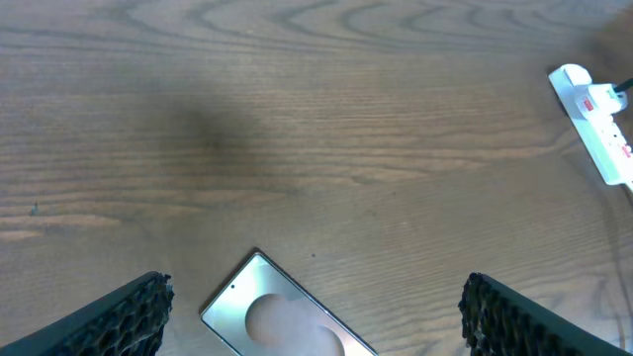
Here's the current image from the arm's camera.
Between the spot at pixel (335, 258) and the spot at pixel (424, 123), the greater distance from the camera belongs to the spot at pixel (424, 123).
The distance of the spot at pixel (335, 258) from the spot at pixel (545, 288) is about eleven inches.
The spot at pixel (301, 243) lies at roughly thirteen inches from the camera.
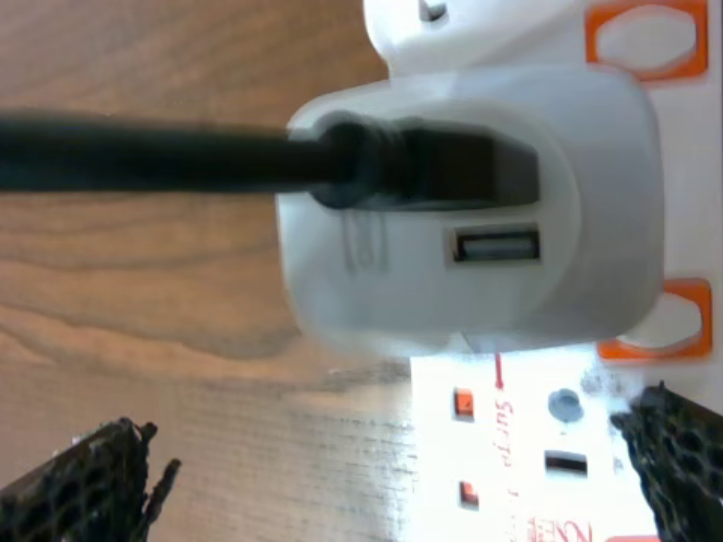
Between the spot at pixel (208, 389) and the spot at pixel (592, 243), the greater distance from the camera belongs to the spot at pixel (208, 389).
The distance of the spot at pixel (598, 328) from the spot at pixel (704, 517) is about one inch.
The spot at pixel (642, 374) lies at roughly four inches from the camera.
